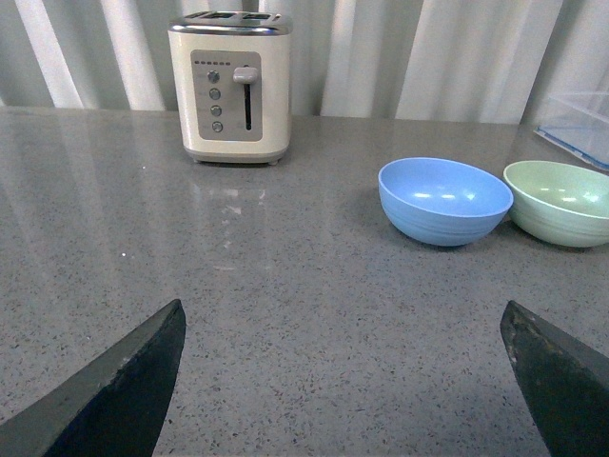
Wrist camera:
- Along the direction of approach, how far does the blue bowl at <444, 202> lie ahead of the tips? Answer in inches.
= 13
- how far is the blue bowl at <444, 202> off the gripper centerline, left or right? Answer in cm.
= right 15
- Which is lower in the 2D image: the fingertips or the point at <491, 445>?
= the point at <491, 445>
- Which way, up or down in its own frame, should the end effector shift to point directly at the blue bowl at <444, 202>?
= down
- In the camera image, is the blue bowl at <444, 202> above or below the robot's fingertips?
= above
